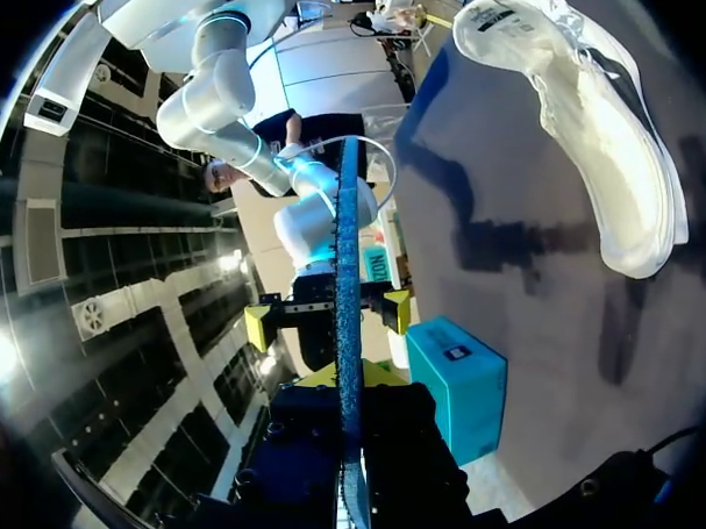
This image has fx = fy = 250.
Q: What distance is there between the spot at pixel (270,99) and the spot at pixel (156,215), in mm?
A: 4336 mm.
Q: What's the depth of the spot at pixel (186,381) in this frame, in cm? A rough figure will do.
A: 396 cm.
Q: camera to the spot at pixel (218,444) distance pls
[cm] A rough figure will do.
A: 407 cm.
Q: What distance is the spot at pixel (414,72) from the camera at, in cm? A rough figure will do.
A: 175 cm.
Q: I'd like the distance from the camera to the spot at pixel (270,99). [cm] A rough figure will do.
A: 146 cm.
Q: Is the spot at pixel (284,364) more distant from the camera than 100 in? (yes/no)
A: Yes.
